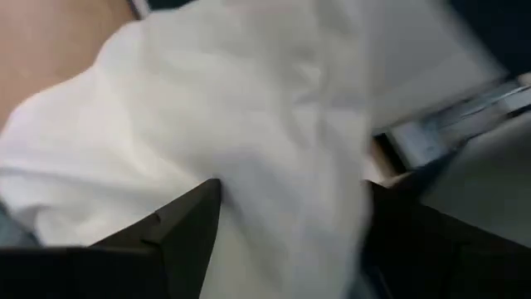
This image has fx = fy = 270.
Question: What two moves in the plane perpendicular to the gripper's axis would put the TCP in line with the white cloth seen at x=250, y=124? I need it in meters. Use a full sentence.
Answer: The in-plane displacement from the gripper axis to the white cloth seen at x=250, y=124 amounts to 0.017 m left and 0.025 m up.

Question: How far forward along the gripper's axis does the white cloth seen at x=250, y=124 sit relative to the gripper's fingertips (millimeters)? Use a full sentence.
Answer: The approach depth from the fingertips to the white cloth seen at x=250, y=124 is about 12 mm.

